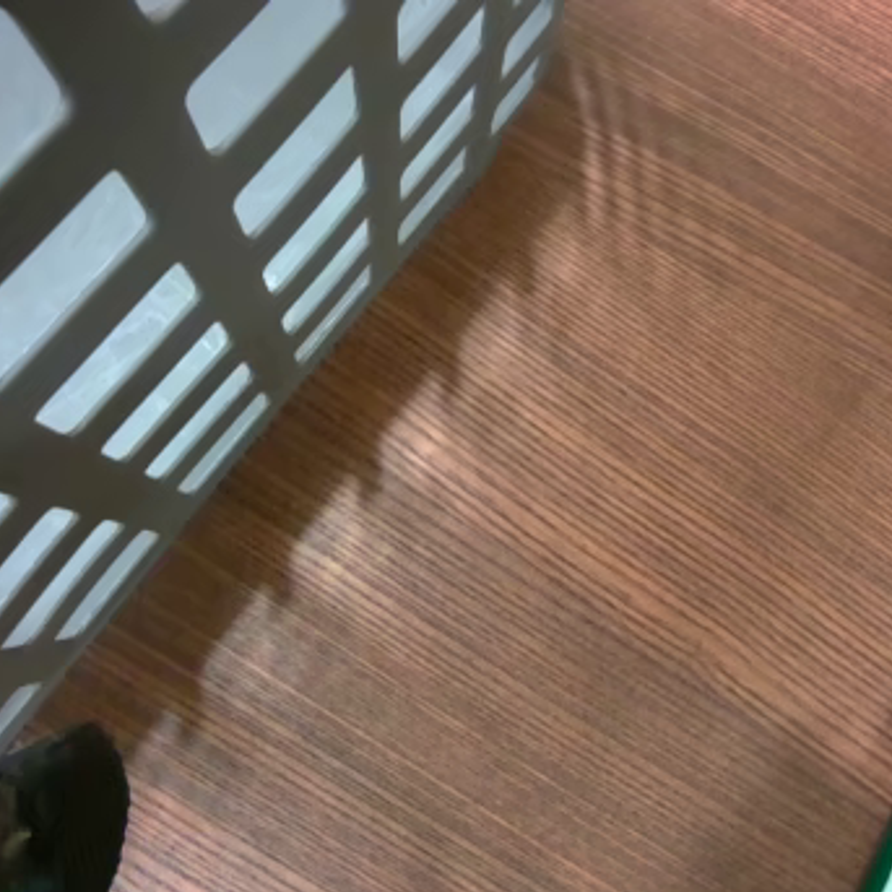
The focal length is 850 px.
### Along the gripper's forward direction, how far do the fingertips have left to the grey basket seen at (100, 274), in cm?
2.6 cm

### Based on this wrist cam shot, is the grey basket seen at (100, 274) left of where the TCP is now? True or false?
true

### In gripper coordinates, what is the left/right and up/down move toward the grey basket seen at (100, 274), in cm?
left by 5.3 cm, up by 5.0 cm

